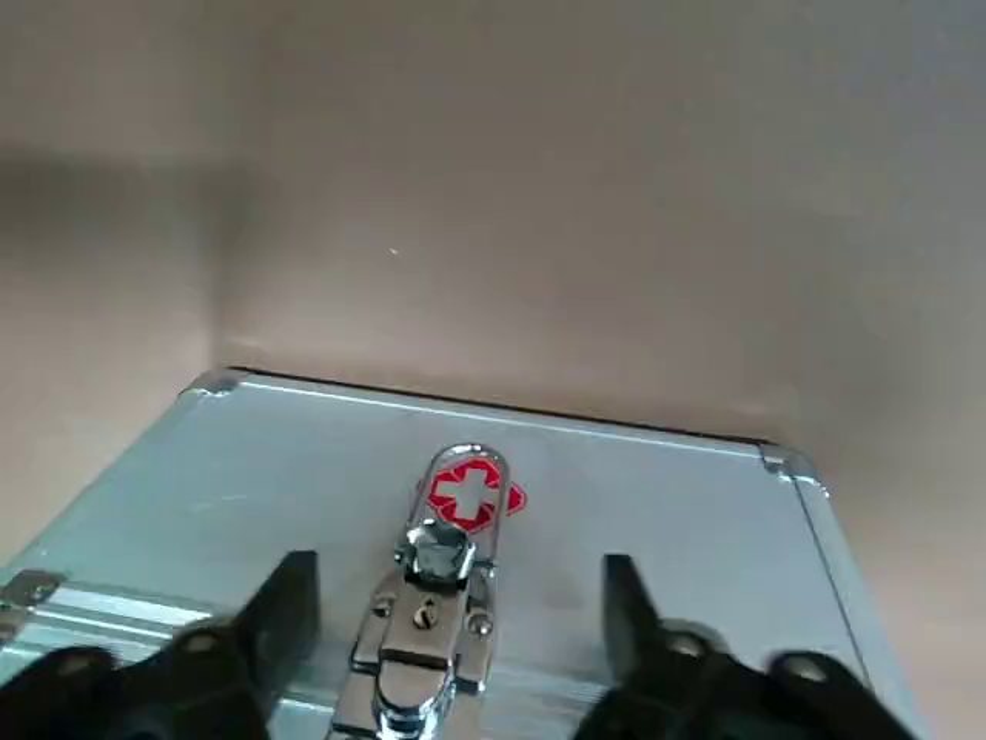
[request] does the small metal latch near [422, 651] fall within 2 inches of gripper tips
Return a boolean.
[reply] true
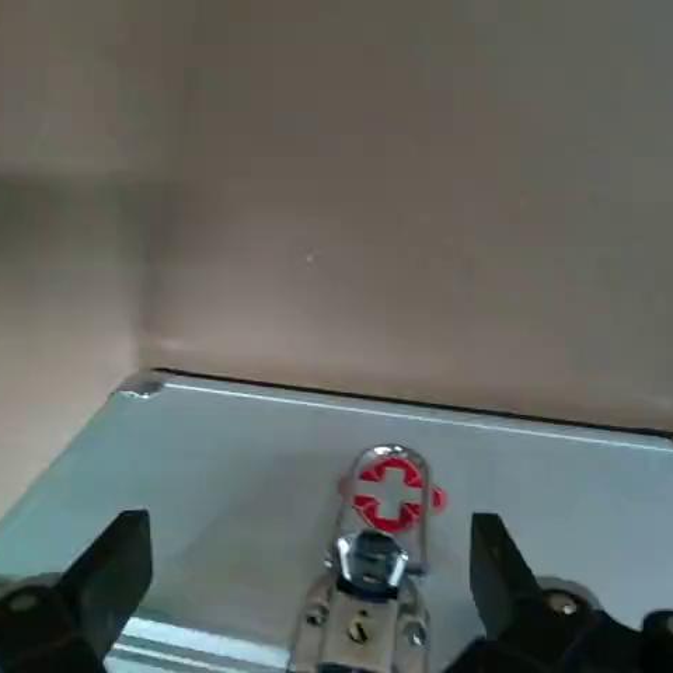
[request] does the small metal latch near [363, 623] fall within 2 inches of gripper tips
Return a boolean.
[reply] true
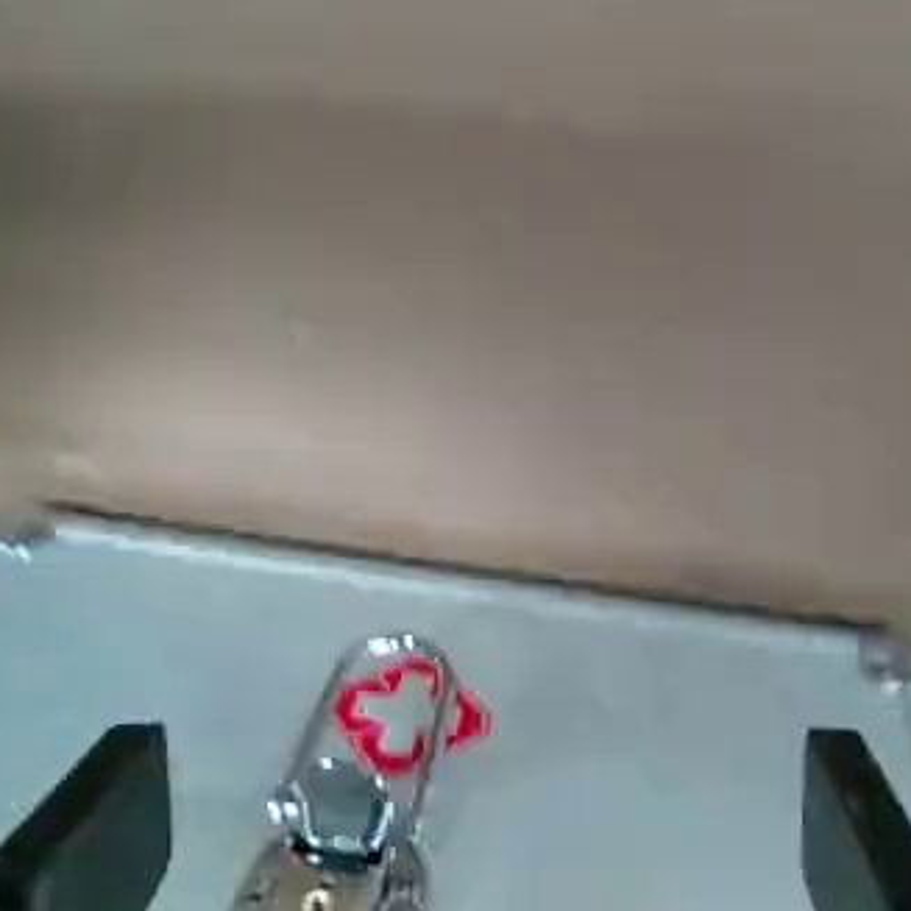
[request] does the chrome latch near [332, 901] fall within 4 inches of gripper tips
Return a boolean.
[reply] true
